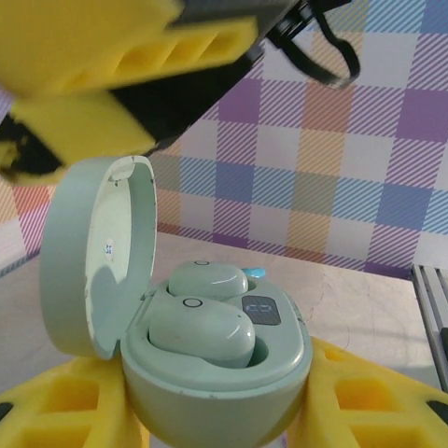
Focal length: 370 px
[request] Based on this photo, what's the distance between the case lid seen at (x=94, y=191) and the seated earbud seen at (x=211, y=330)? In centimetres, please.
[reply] approx. 3.1 cm
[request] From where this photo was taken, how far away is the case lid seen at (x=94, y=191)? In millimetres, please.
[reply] approx. 58 mm
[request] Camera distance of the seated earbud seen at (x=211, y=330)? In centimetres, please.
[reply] approx. 6.5 cm
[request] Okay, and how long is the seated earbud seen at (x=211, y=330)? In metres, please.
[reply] approx. 0.020 m
